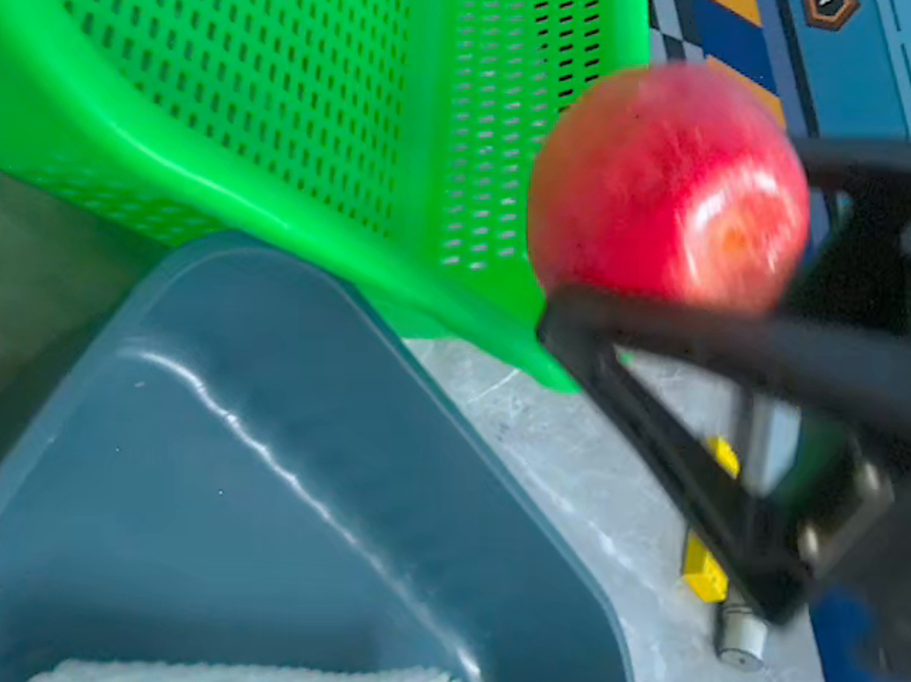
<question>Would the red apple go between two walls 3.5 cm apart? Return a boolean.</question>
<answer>false</answer>
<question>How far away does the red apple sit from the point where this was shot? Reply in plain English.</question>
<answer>From where the picture was taken, the red apple is about 19.2 cm away.</answer>
